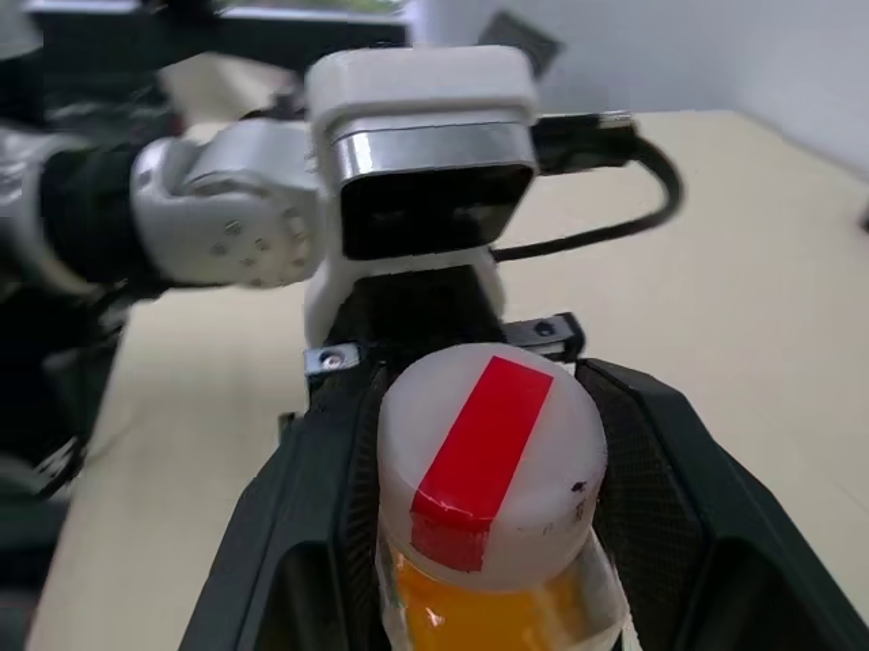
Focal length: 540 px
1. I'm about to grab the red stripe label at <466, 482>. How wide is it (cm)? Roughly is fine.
About 1 centimeter across.
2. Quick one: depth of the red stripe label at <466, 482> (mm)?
78 millimeters or so.
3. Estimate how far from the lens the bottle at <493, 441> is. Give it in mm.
Approximately 82 millimeters.
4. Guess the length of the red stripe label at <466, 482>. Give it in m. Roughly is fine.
My estimate is 0.03 meters.
